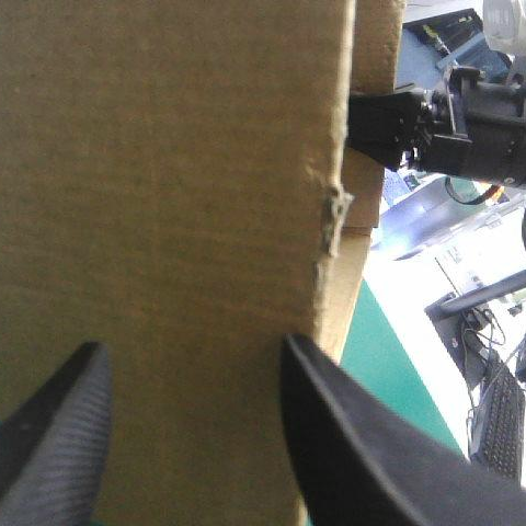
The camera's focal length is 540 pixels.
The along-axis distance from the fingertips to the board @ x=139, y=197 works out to 0.6 in.
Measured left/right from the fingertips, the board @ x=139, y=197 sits 0.5 in left.
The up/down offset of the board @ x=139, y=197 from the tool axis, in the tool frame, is 1.5 in up.
